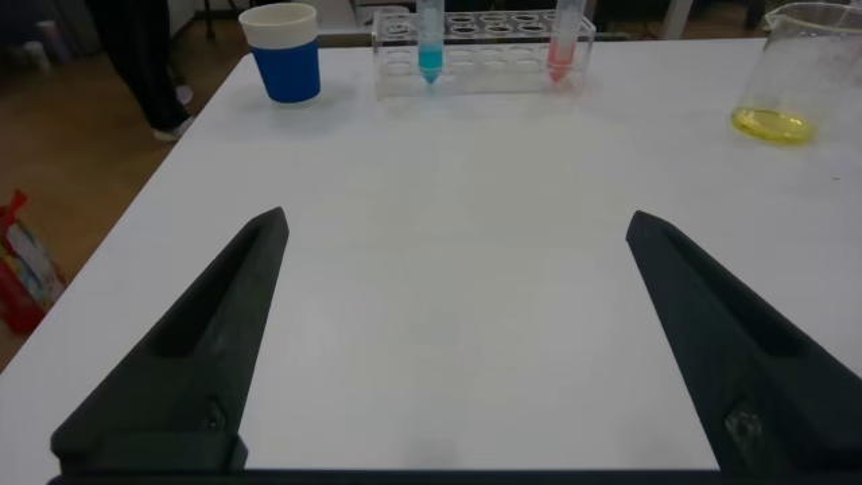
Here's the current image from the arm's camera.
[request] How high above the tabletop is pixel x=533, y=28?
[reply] 2.3 in
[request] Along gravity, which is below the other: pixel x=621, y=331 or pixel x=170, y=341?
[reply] Pixel x=621, y=331
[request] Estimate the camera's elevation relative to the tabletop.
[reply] 8.9 in
